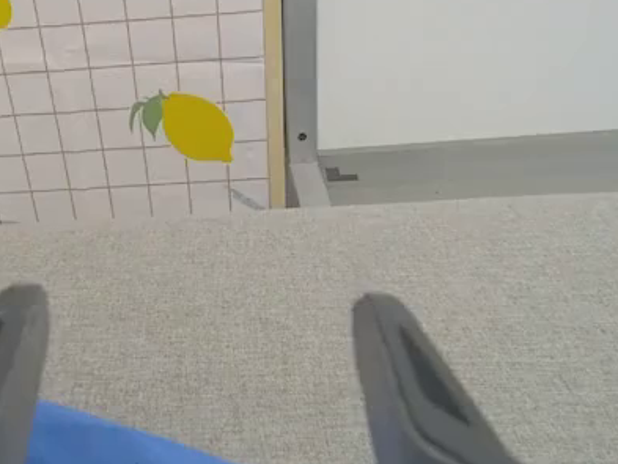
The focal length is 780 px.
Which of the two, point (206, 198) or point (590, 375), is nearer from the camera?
point (590, 375)

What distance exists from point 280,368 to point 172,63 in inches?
24.13

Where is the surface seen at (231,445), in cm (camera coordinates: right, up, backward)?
(-2.6, -7.2, -26.1)

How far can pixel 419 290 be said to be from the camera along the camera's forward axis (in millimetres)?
345

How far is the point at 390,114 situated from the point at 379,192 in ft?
0.404

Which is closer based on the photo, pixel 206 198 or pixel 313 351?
pixel 313 351

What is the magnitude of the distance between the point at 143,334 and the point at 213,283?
4.7 centimetres

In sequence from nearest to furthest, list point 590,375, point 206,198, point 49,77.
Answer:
point 590,375
point 49,77
point 206,198

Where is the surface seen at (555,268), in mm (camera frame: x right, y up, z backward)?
(106, -16, -363)

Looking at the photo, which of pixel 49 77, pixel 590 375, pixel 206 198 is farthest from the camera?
pixel 206 198

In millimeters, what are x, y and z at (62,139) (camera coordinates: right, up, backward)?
(-286, 109, -879)

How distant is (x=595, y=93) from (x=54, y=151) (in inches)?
27.77

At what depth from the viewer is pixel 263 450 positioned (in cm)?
25.9

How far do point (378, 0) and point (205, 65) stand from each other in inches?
10.63

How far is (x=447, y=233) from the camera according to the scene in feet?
1.292

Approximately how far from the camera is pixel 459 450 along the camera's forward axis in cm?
8.4

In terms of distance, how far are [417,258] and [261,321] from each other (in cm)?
8.6

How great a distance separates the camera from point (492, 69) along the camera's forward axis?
1067mm

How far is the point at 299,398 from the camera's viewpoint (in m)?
0.283

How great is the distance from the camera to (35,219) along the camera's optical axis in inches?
36.26

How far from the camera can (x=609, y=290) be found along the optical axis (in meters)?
0.348

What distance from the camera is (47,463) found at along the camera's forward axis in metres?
0.230
